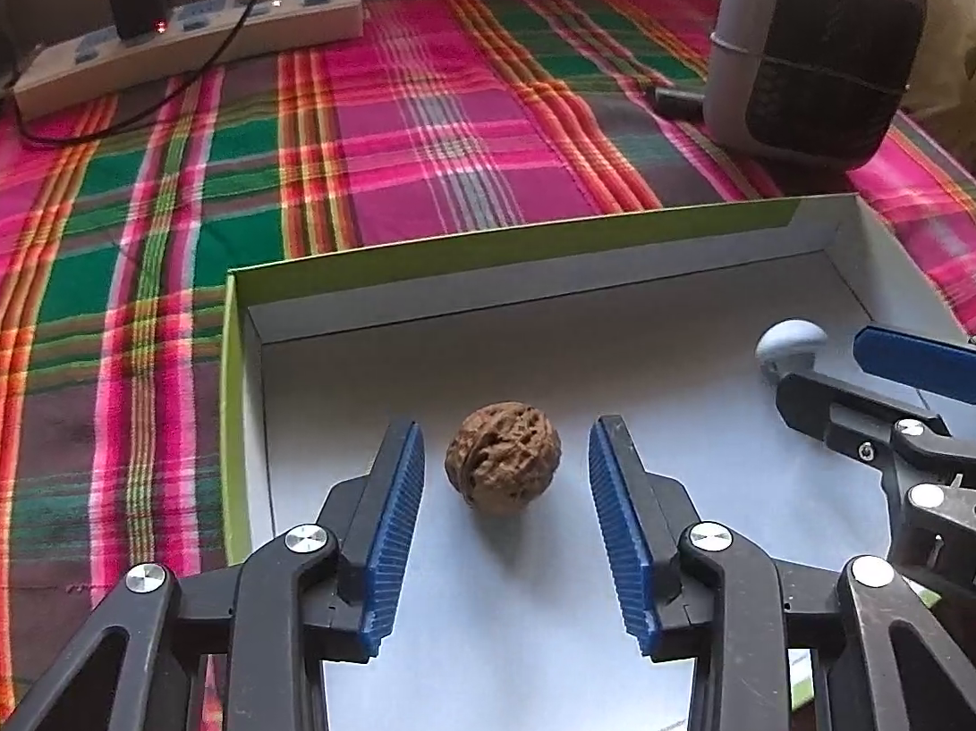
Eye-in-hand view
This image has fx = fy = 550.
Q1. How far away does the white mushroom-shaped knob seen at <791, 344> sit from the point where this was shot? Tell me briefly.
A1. 16.2 cm from the camera.

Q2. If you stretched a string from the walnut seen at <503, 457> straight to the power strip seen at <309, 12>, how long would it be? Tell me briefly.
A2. Approximately 30.2 cm.

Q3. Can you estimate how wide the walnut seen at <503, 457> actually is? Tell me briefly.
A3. I'd estimate 2.6 cm.

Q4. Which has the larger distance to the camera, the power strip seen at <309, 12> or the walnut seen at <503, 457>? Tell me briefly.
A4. The farther one is the power strip.

